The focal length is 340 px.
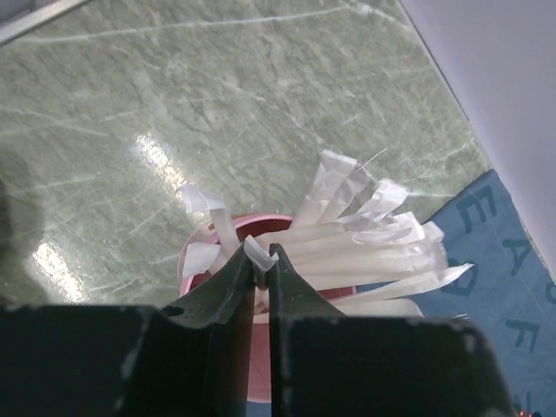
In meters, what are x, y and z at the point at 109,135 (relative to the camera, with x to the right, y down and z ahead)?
(-0.154, -0.069, 0.312)

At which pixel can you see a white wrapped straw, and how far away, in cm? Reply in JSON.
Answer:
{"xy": [254, 252], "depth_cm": 13.2}

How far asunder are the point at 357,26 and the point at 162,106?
241 mm

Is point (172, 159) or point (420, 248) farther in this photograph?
point (172, 159)

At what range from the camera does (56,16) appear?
303 millimetres

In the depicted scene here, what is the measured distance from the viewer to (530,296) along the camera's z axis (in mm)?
450

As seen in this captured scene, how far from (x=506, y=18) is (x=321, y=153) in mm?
224

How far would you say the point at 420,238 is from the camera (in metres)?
0.158

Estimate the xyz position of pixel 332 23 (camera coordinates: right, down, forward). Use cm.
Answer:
(6.3, -21.1, 38.1)

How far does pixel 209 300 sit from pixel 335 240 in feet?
0.323

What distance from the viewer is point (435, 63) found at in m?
0.422

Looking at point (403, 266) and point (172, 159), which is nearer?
point (403, 266)

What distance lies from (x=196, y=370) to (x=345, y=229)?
0.122 metres

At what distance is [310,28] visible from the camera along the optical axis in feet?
1.224

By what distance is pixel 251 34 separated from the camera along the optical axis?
1.159 feet

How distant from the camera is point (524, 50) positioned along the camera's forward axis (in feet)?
1.109

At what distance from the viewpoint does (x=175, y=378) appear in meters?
0.046

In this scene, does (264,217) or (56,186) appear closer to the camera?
(264,217)
